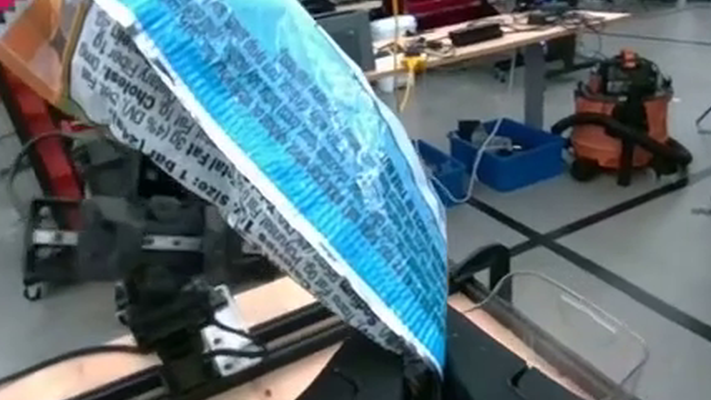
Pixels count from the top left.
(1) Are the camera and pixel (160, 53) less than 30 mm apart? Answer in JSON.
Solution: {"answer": false}
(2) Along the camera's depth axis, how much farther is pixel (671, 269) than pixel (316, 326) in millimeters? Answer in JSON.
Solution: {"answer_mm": 1357}
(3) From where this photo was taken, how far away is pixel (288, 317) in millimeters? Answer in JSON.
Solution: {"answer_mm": 692}
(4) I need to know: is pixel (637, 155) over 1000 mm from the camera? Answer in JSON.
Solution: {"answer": true}
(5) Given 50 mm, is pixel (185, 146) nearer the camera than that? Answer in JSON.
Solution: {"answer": false}
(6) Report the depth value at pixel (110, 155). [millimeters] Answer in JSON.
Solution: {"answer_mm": 471}
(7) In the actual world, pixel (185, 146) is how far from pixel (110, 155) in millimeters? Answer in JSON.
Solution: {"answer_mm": 438}
